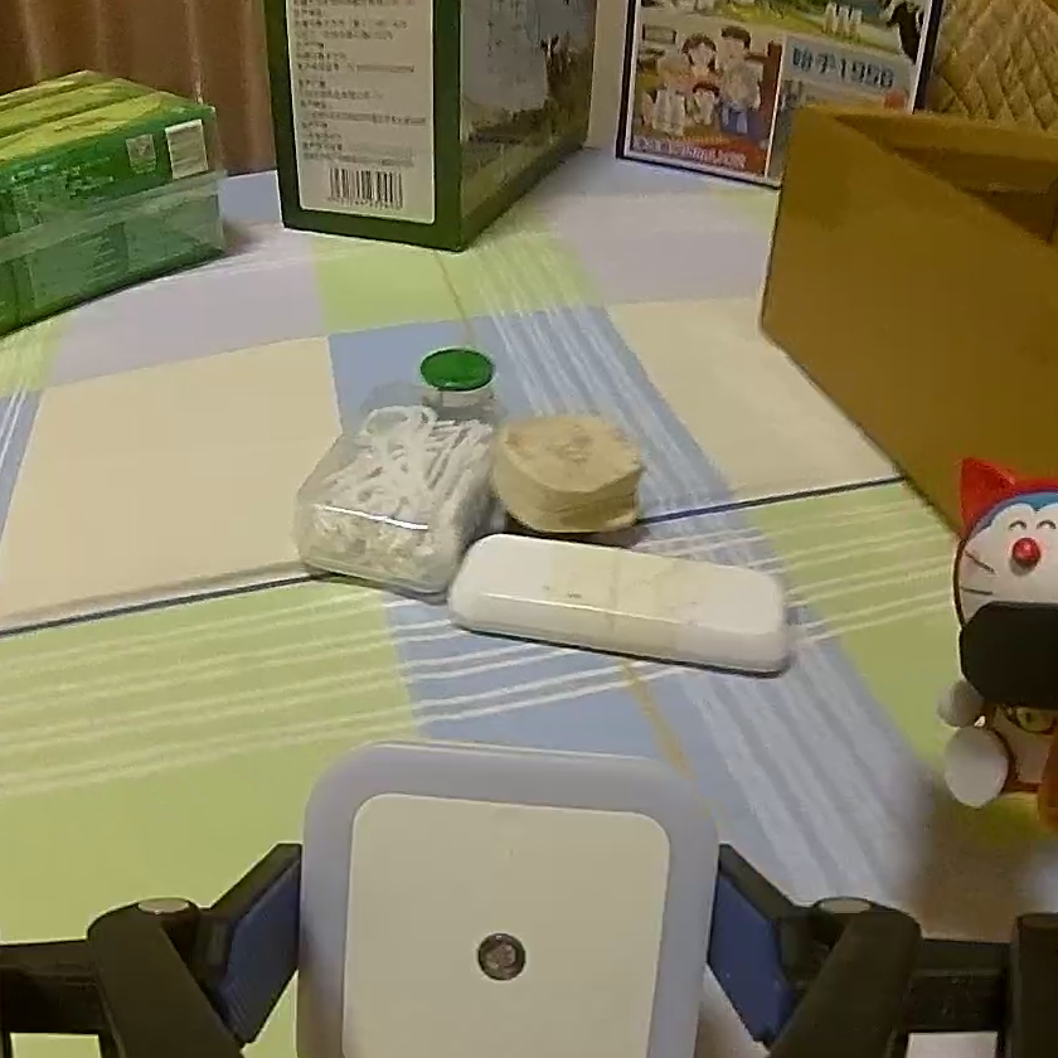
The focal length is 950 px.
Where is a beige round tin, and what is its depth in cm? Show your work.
Position in the image: (567, 470)
Edge pixels: (492, 473), (641, 477)
Span in the image = √((641 - 492)² + (477 - 473)²) = 149 px
Physical span ≈ 5.2 cm
Depth = focal length · physical span / span in the image = 950 · 5.2 / 149 = 33.2 cm
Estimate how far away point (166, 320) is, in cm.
46.5
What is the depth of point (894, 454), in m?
0.388
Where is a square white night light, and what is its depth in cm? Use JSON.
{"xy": [504, 942], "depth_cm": 13.3}
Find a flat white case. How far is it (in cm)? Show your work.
Position in the image: (617, 621)
Edge pixels: (456, 578), (790, 627)
Span in the image = √((790 - 456)² + (627 - 578)²) = 338 px
Physical span ≈ 11.1 cm
Depth = focal length · physical span / span in the image = 950 · 11.1 / 338 = 31.2 cm
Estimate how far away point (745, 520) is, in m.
0.360
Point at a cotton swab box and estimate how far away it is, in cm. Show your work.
Position in the image: (394, 501)
Edge pixels: (309, 476), (488, 516)
Span in the image = √((488 - 309)² + (516 - 476)²) = 183 px
Physical span ≈ 6.5 cm
Depth = focal length · physical span / span in the image = 950 · 6.5 / 183 = 33.7 cm
